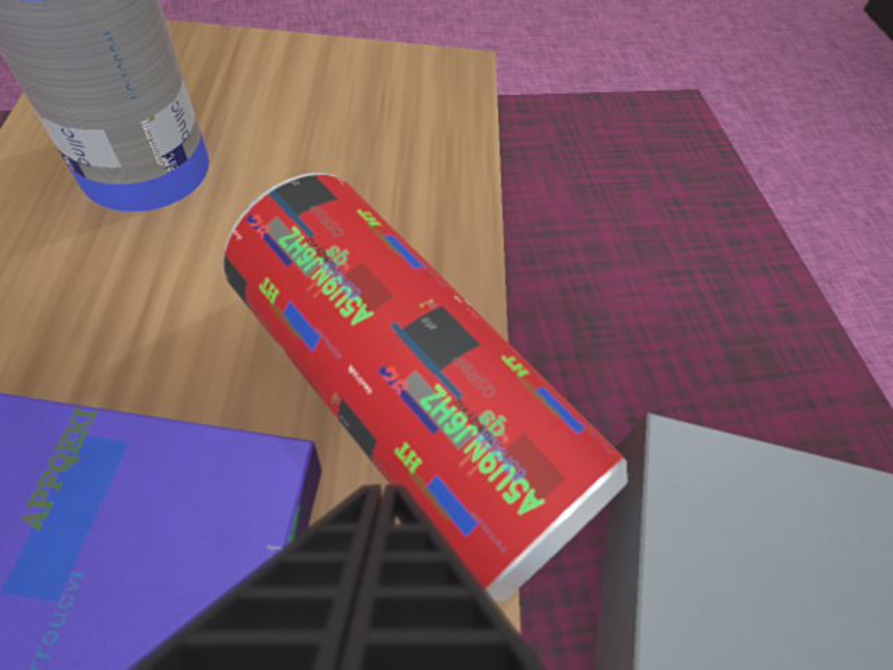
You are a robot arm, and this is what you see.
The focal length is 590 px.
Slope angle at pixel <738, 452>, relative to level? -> approx. 0 degrees
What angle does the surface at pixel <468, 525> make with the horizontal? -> approx. 55 degrees
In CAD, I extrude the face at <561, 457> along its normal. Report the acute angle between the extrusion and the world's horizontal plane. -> approx. 81 degrees
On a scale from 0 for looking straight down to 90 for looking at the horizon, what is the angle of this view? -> approx. 32 degrees
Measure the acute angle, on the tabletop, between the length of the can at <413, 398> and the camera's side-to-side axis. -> approx. 49 degrees
